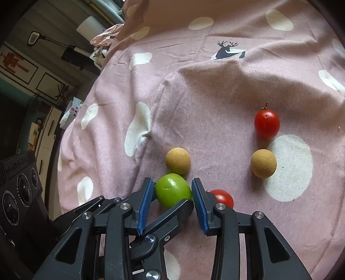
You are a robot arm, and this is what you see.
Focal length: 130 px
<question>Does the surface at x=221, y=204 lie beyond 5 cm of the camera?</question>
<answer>Yep.</answer>
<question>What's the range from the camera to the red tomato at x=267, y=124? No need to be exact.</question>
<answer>The camera's distance to the red tomato at x=267, y=124 comes out to 10 cm.</answer>
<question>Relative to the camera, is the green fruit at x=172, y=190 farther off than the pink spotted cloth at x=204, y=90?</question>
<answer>Nope.</answer>
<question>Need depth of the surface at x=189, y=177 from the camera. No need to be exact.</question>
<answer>The camera's distance to the surface at x=189, y=177 comes out to 14 cm.</answer>
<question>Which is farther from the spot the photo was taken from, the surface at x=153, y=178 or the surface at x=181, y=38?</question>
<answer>Between the surface at x=153, y=178 and the surface at x=181, y=38, the more distant from the lens is the surface at x=181, y=38.</answer>
